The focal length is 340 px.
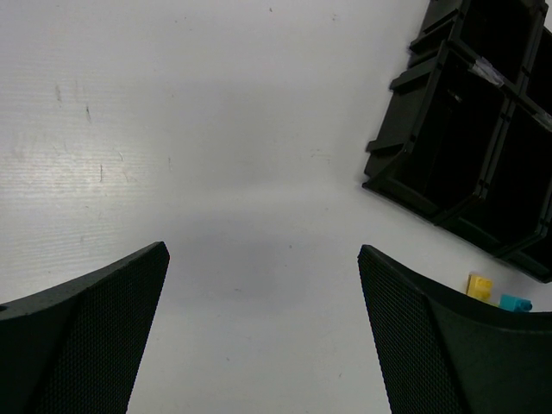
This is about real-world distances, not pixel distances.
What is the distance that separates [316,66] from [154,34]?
181mm

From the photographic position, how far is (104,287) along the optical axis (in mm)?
97

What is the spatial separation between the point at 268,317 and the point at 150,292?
10.65 inches

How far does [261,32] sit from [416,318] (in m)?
0.369

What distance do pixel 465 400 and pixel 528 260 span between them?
1.732ft

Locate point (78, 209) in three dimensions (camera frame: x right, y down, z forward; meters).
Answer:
(-0.185, 0.000, 0.314)

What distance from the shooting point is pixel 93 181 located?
1.045 ft

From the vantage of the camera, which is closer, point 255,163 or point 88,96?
point 88,96

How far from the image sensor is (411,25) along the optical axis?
17.65 inches

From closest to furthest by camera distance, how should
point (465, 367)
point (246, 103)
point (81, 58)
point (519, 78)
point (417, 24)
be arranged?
point (465, 367) → point (81, 58) → point (246, 103) → point (519, 78) → point (417, 24)

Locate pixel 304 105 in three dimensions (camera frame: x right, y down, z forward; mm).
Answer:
(34, -121, 395)

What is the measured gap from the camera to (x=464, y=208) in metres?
0.407

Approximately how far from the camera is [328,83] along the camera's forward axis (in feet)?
1.331

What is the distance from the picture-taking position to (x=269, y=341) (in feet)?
1.263

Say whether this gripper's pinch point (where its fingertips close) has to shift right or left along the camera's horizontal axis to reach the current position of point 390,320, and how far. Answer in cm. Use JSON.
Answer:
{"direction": "right", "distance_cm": 4.3}

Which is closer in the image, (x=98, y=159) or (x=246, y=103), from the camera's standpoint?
(x=98, y=159)

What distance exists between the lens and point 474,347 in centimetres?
6.3

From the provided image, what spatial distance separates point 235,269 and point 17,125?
0.244 m

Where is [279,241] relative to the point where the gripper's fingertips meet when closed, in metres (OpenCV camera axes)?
(0.012, 0.020, 0.237)

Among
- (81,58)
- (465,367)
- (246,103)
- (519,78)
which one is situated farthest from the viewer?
(519,78)

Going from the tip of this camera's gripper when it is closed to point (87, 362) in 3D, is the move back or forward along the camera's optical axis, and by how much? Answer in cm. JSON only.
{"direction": "back", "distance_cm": 6.1}

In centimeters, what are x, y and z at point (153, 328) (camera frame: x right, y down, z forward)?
(-12.3, 12.1, 34.0)

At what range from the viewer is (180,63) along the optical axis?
34.5cm

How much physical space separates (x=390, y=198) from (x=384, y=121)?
4.06 inches

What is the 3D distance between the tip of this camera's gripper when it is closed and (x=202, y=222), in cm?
21.8

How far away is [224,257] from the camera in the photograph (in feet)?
1.195

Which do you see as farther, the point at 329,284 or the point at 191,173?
the point at 329,284
